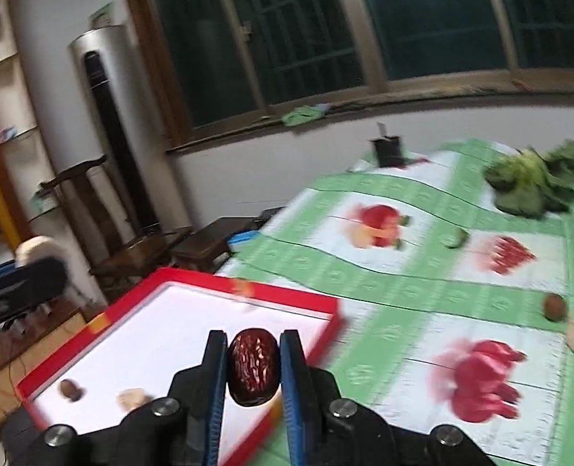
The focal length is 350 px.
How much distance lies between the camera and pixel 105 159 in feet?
5.544

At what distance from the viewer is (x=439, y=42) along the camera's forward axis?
1.266m

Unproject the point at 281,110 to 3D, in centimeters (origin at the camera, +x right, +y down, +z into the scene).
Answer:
(-1.7, -64.2, 176.0)

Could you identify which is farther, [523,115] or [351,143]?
[351,143]

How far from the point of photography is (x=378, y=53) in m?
1.370

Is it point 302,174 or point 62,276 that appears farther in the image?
point 302,174

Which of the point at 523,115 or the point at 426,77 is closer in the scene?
the point at 523,115

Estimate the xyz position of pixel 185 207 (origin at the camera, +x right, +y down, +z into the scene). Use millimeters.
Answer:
(-679, -178, 2279)

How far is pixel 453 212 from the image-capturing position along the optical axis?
0.477 metres

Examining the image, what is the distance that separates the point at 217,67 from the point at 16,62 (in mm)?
1208

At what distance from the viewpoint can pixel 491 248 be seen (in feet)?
1.266

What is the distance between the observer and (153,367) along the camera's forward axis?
1.048 feet

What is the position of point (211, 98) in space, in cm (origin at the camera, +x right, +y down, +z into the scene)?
(-43.6, -82.2, 197.4)

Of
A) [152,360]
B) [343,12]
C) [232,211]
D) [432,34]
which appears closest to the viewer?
[152,360]

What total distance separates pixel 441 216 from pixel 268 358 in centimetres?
43.7

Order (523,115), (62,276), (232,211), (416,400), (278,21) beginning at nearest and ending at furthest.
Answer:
(62,276), (416,400), (523,115), (278,21), (232,211)

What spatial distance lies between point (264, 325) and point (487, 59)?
145.6 cm

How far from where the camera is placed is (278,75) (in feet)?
5.888

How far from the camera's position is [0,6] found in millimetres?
1219

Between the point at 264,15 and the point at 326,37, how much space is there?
0.384 meters

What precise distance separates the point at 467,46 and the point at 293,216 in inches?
50.53

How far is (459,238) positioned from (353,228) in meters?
0.148

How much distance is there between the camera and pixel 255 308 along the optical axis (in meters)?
0.385
